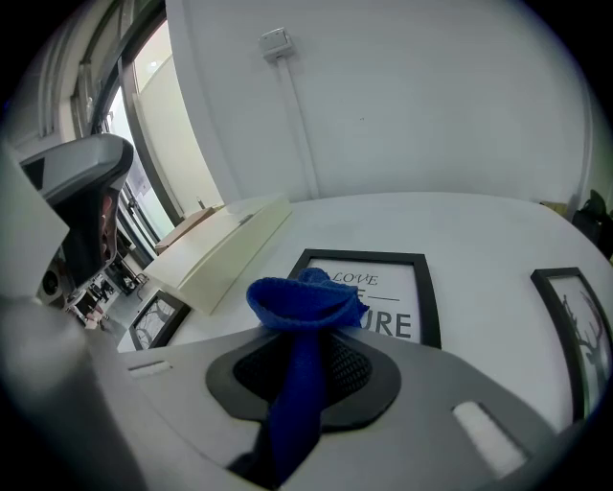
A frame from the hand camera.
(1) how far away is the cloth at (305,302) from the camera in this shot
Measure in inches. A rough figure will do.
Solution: approx. 4in
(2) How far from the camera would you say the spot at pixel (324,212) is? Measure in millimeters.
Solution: approx. 343mm
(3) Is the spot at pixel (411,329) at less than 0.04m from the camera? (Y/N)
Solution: N
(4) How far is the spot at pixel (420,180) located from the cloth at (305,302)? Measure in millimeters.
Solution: approx. 509mm
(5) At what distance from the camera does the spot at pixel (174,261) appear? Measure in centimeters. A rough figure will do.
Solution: approx. 19cm
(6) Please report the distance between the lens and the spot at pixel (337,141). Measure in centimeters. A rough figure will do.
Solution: approx. 36cm
